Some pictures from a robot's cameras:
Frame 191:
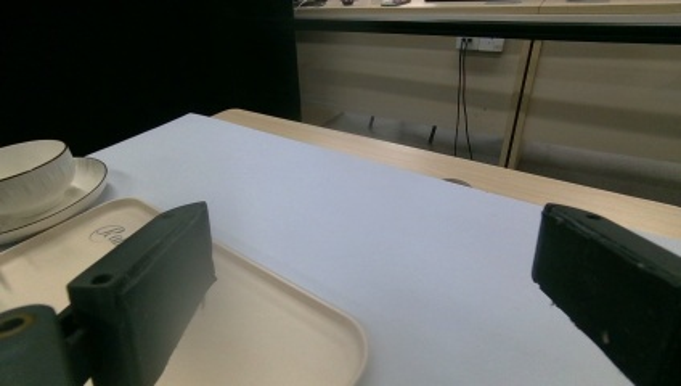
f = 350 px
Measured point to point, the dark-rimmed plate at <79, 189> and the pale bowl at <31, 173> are 78 millimetres apart.
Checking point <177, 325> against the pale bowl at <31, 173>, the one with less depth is point <177, 325>.
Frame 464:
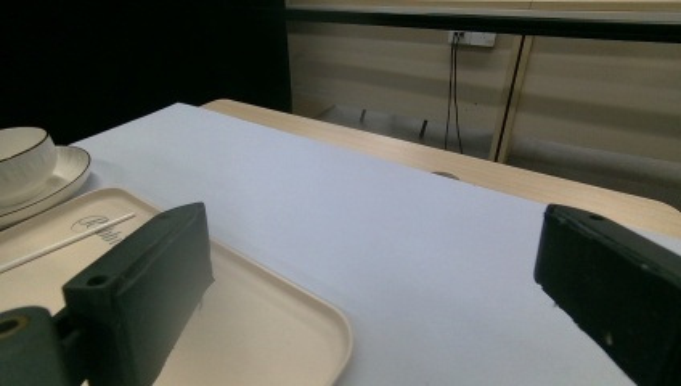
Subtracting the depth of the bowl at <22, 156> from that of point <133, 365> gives -315 millimetres.
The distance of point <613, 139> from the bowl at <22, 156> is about 1661 millimetres.
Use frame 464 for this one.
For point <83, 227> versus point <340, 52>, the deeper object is point <340, 52>.
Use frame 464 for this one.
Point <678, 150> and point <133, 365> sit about 1697 millimetres from each other.
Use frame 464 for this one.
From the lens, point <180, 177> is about 459 millimetres away.
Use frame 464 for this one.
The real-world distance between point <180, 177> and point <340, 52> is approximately 1390 millimetres.
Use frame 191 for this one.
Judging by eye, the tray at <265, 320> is 278 millimetres from the camera.
